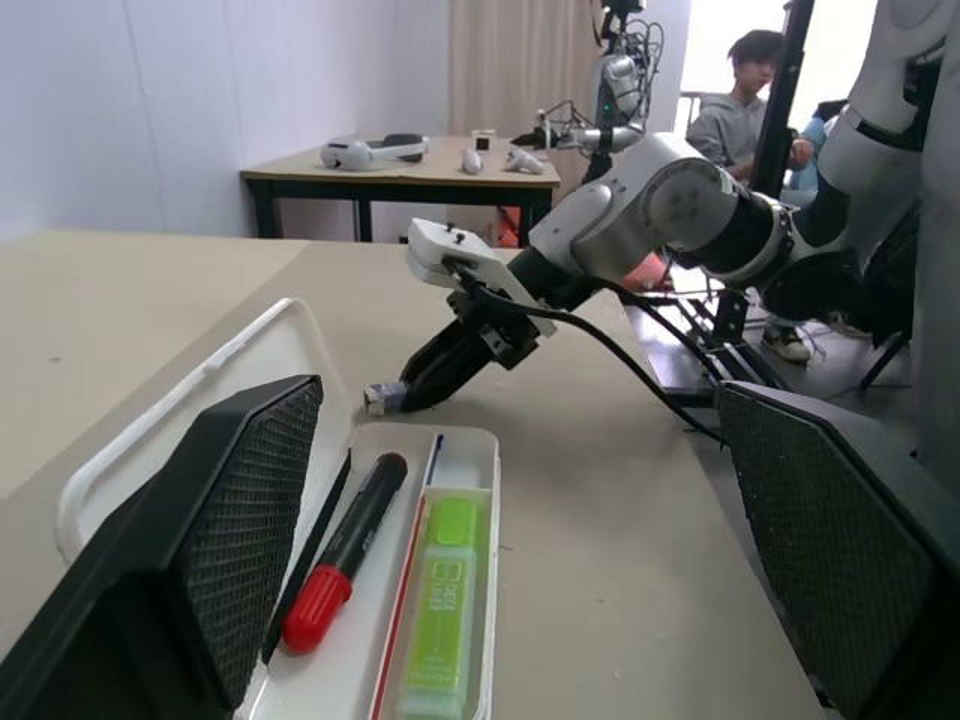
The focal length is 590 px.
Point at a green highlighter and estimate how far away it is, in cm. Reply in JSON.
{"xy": [438, 656], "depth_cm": 22.0}
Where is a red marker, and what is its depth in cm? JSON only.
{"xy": [327, 588], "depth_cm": 23.8}
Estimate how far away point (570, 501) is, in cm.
31.4
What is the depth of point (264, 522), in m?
0.077
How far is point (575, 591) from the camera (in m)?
0.255
